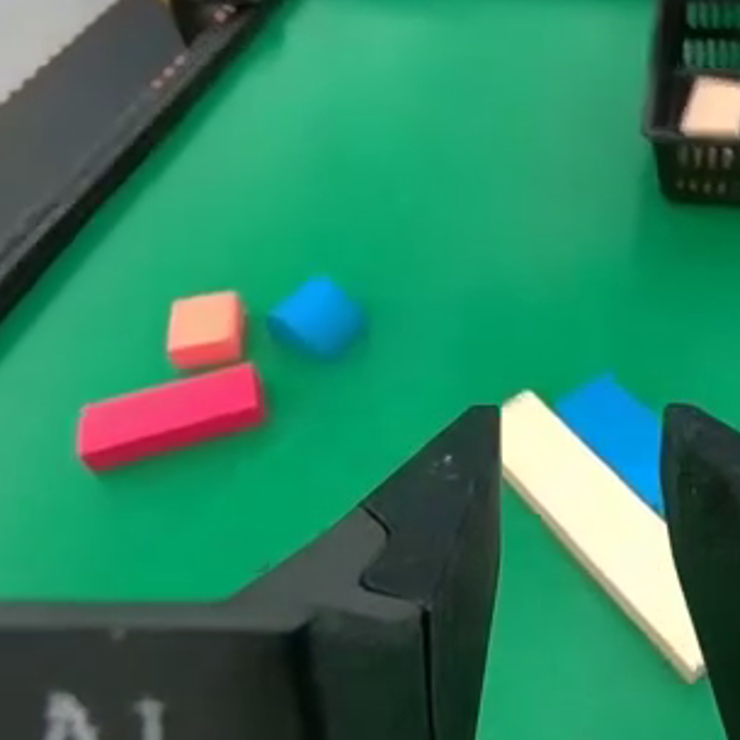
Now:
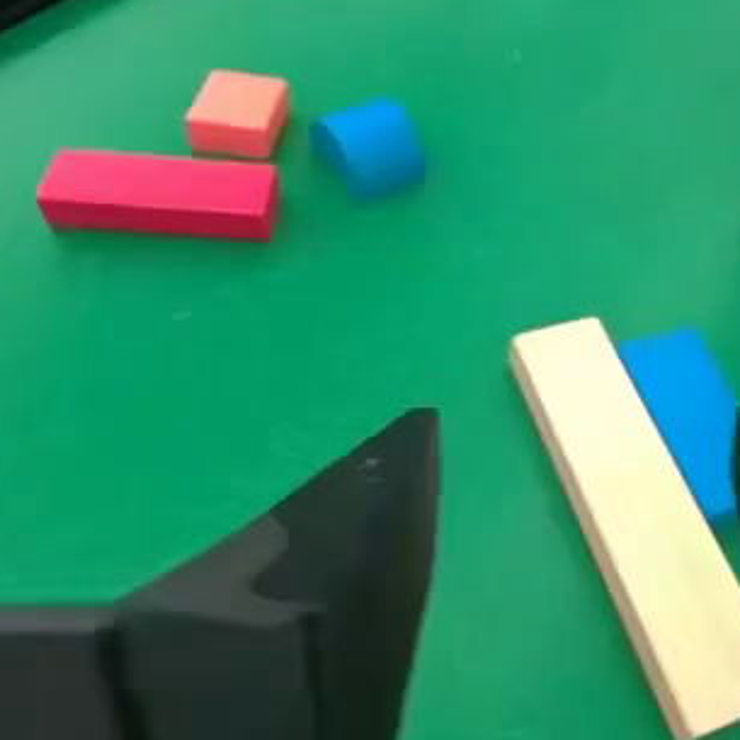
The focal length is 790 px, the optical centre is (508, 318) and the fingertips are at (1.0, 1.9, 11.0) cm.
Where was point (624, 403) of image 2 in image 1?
[572, 448]
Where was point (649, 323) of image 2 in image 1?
[571, 381]
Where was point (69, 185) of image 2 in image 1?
[102, 434]
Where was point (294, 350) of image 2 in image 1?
[315, 498]
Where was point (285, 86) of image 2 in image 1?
[234, 295]
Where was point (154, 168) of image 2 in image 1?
[161, 397]
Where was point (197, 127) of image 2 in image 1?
[179, 353]
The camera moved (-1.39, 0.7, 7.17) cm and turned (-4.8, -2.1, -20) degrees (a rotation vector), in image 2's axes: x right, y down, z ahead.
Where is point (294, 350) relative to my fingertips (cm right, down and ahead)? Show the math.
Same point in image 1: (315, 498)
Lens distortion: small, but the shift is too small to rely on once the turn is undone
Depth by eye ≈ 25.1 cm
Right of the camera = (x - centre x) × depth / focal length = (294 - 508) × 25.1 / 790 = -6.8 cm
Down from the camera = (y - centre y) × depth / focal length = (350 - 318) × 25.1 / 790 = 1.0 cm
Offset = (right, down, depth) - fingertips = (-6.8, 1.0, 25.1) - (1.0, 1.9, 11.0) = (-7.8, -0.9, 14.1) cm
Between the fingers? no
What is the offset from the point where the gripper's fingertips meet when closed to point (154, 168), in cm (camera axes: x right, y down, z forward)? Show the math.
Same point in image 1: (161, 397)
Lens distortion: small
Corrected for the turn = (161, 397) rotated by (4.8, 2.1, 20) degrees = (199, 215)
Parallax in y = 215 - 168 = 47 px
Pixels from centre = 215 - 318 = -103 px
Depth = (focal length × move down - pixels from centre × move ahead) / parallax = (790 × 0.7 - (-103) × 7.17) / 47 = (553 - (-738.51)) / 47 = 1291.51 / 47 = 27.5 cm
Right of the camera = (x - centre x) × depth / focal length = (154 - 508) × 27.5 / 790 = -12.3 cm
Down from the camera = (y - centre y) × depth / focal length = (168 - 318) × 27.5 / 790 = -5.2 cm
Offset = (right, down, depth) - fingertips = (-12.3, -5.2, 27.5) - (1.0, 1.9, 11.0) = (-13.3, -7.1, 16.5) cm
Between the fingers? no
